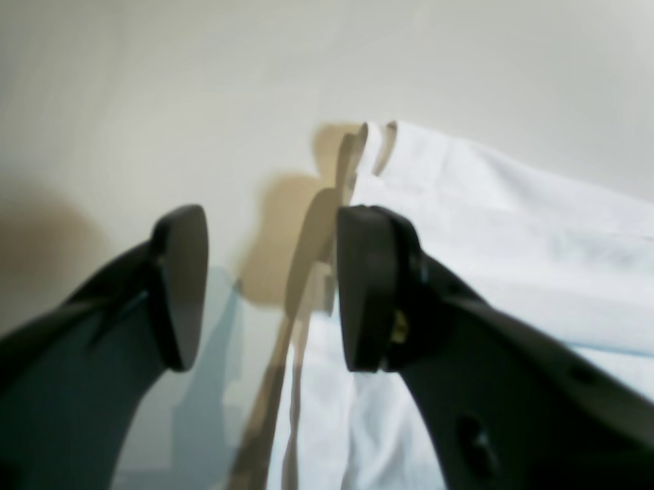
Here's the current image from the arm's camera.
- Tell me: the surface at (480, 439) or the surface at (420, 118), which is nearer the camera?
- The surface at (480, 439)
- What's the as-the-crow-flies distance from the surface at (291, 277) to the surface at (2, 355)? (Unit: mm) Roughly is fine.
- Around 141 millimetres
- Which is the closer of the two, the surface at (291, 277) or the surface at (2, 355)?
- The surface at (2, 355)
